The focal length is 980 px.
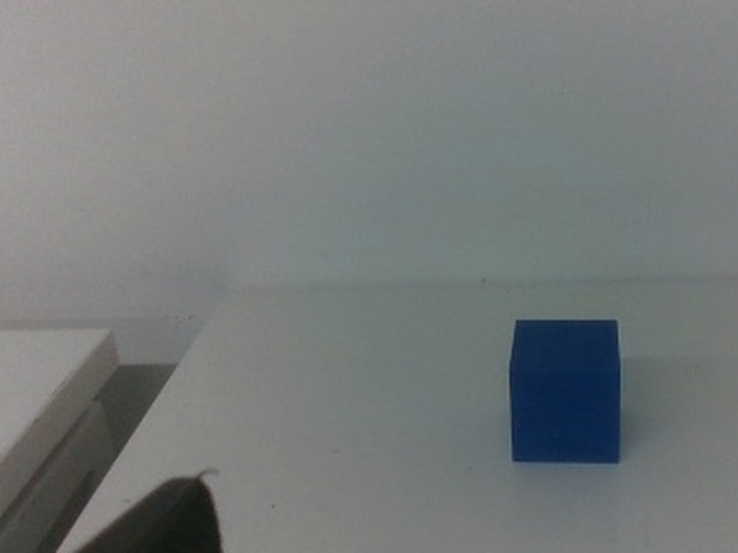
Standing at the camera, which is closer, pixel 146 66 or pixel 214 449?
pixel 214 449

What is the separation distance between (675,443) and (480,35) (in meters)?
0.259

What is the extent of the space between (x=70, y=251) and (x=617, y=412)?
0.391 m

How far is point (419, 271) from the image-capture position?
636 mm

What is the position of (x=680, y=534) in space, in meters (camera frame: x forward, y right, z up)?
(0.391, 0.127, -0.106)

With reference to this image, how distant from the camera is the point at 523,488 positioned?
430 mm

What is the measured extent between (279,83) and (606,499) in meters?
0.318

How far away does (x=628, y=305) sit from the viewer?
0.584 meters

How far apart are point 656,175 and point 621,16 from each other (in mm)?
98

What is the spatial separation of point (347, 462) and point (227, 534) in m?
0.066

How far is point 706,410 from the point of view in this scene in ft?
1.549

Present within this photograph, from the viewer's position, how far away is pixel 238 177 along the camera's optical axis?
628 mm

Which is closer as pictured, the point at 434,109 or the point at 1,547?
the point at 1,547

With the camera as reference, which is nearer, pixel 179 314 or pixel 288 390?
pixel 288 390

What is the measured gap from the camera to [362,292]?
25.20 inches

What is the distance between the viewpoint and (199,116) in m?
0.614

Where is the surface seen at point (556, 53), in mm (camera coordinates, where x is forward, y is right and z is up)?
(564, 108, 129)

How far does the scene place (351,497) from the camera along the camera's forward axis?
43.9 centimetres

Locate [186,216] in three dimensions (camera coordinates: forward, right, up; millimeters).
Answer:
(645, -115, 38)

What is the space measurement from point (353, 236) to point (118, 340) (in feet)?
0.597

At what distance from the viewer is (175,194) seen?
0.639 m
